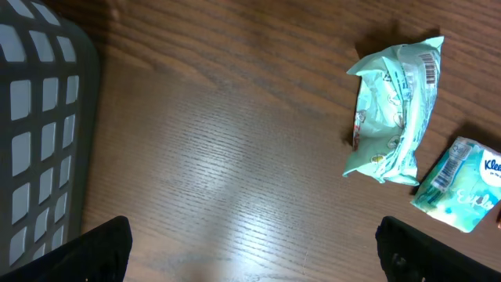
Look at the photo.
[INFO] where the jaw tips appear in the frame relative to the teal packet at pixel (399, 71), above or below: below
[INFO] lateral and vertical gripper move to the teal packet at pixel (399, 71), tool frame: right by 10.7 cm, up by 3.7 cm
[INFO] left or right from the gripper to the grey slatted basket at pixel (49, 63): left
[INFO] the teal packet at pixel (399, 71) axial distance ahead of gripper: 11.5 cm
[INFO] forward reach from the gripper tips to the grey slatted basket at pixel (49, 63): 9.3 cm
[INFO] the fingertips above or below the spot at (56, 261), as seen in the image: above
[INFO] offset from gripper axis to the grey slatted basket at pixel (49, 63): left by 12.8 cm, up by 4.6 cm
